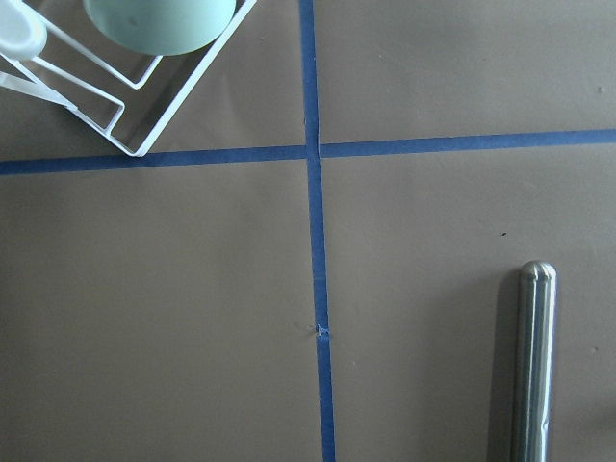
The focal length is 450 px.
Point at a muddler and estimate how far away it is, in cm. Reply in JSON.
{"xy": [525, 367], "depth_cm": 32.5}
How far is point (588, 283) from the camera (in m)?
0.33
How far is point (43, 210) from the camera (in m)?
0.32
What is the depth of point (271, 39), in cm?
31.0
